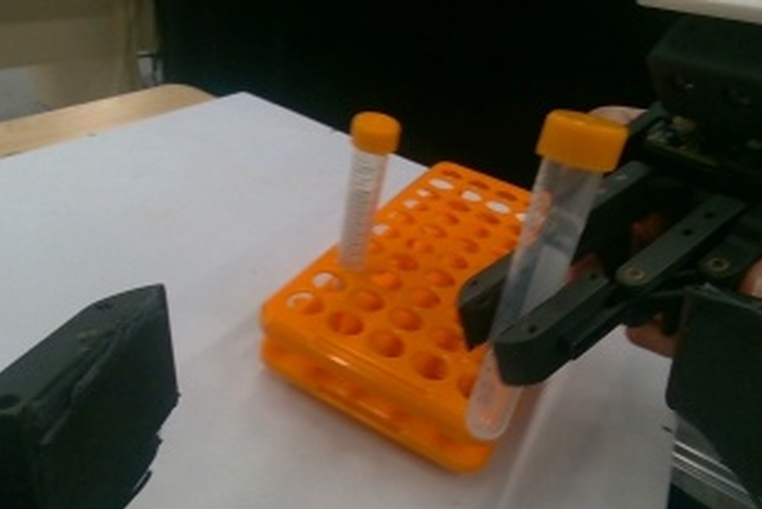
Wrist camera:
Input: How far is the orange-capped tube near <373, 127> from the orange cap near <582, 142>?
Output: About 12.1 centimeters.
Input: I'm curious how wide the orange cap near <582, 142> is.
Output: About 1.3 centimeters.
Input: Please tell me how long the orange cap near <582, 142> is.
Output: About 1.9 centimeters.
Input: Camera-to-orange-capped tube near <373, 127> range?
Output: About 23.9 centimeters.
